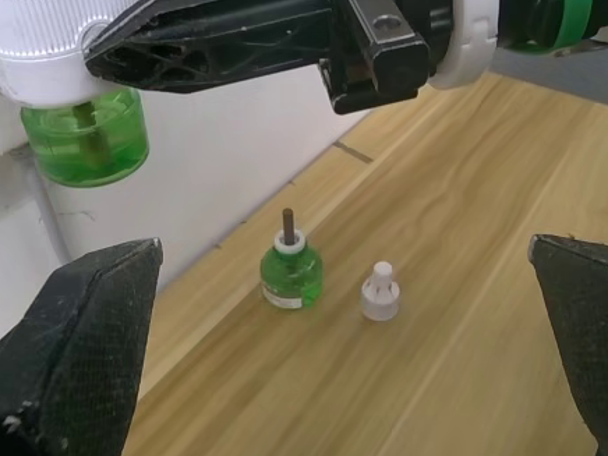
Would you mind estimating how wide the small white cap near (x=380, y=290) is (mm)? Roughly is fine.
25 millimeters

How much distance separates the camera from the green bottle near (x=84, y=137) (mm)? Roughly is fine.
197 millimeters

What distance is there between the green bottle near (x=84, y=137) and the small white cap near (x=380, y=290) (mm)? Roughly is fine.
234 millimeters

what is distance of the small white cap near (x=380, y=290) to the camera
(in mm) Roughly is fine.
376 millimeters

